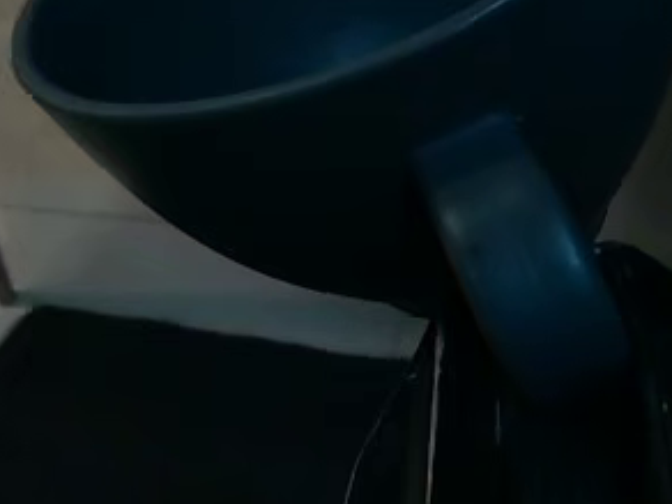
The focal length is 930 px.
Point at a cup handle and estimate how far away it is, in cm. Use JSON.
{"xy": [516, 252], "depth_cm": 7.8}
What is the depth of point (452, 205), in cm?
8.3
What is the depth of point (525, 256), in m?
0.08
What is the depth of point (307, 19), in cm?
17.6
